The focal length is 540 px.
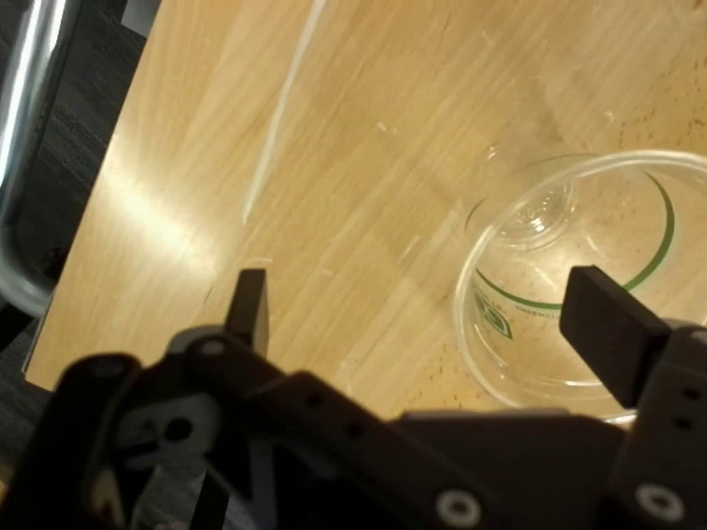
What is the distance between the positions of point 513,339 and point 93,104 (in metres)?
0.827

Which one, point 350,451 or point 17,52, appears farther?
point 17,52

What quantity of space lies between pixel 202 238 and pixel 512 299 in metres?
0.166

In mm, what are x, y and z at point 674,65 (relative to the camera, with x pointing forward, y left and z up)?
(239, -138, 86)

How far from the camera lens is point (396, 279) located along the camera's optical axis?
0.938 ft

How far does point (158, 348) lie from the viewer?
313mm

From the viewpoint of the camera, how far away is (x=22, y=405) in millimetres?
1590

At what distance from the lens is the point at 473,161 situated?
259 millimetres

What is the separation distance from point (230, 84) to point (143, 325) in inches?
5.79

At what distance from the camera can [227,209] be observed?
0.274 metres

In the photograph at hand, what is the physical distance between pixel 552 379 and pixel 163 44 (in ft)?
0.873

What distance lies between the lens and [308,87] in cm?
24.8

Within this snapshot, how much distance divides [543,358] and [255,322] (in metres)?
0.222

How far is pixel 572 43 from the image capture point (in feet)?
0.775

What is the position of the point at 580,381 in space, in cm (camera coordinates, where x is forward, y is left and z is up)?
(30.7, -12.7, -6.5)

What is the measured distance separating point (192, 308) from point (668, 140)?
0.252m

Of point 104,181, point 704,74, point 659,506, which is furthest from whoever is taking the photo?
point 104,181

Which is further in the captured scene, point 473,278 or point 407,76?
point 473,278

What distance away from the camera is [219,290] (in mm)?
294

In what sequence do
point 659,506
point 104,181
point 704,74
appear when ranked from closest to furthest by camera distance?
point 659,506, point 704,74, point 104,181

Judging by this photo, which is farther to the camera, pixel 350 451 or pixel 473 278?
pixel 473 278

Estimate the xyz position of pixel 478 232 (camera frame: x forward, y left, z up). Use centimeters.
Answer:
(27.3, -6.2, 1.6)

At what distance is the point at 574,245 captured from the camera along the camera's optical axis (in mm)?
274
